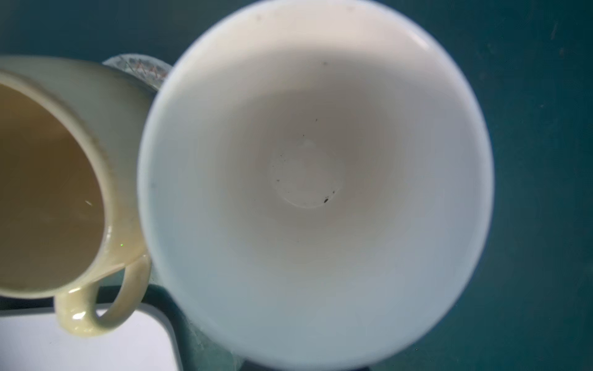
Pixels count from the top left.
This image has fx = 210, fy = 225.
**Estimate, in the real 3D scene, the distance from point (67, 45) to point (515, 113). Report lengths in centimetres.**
34 centimetres

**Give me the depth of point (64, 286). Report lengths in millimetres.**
86 millimetres

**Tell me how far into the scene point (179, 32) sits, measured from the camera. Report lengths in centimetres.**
15 centimetres

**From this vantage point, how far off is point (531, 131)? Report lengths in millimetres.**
167 millimetres

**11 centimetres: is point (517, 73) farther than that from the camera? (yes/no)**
yes

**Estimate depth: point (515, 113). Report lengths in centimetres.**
16 centimetres

